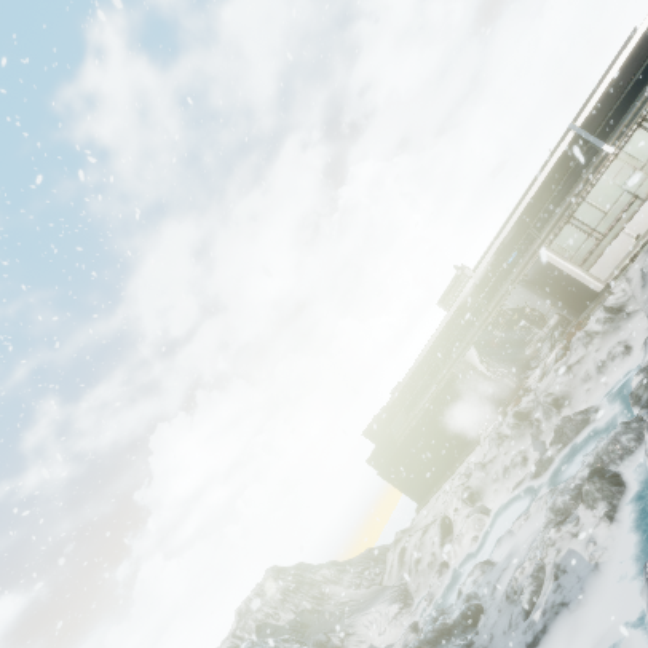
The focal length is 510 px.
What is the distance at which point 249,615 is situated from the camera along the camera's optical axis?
2444cm

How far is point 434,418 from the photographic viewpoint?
80.1 ft

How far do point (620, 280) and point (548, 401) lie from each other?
5.81 metres

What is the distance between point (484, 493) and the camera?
18392 millimetres

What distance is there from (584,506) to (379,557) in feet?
56.1

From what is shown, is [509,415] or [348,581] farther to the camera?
[348,581]

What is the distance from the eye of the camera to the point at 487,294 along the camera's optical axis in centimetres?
2830

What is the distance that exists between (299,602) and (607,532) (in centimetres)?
1838

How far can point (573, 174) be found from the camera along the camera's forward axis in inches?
1066

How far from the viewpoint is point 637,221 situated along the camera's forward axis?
18399mm

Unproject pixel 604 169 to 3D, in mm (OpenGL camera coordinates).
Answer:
(9898, 5303, -18456)

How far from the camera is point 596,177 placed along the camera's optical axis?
18639mm

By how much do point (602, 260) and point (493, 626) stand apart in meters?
14.1

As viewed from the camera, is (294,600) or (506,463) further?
(294,600)

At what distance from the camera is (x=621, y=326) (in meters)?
16.3

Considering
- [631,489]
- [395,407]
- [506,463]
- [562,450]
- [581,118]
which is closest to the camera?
[631,489]

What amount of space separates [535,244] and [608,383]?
7.34 meters

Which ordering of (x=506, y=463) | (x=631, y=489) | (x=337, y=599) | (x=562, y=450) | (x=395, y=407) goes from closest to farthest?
1. (x=631, y=489)
2. (x=562, y=450)
3. (x=506, y=463)
4. (x=337, y=599)
5. (x=395, y=407)

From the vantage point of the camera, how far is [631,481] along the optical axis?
10.2 m

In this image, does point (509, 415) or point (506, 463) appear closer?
point (506, 463)

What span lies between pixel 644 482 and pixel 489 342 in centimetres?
2151

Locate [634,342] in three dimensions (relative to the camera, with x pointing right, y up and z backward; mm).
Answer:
(9380, -609, -15160)

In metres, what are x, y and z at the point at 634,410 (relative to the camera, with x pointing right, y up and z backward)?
(7.81, -2.22, -12.42)
